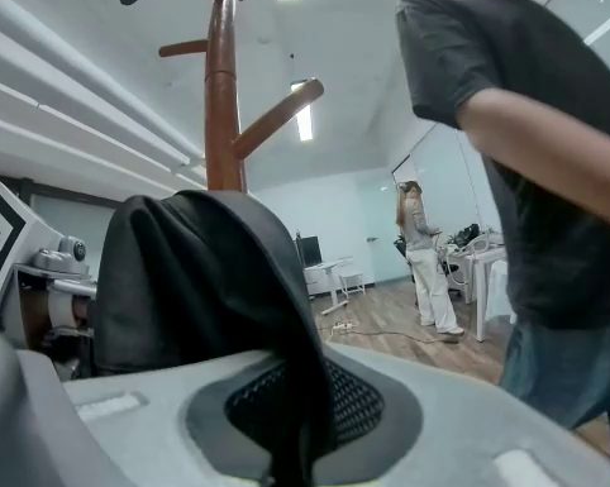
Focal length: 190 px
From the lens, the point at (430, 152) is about 244 cm away.
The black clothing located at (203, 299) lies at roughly 9 cm from the camera.
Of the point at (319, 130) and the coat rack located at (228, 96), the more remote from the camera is the point at (319, 130).
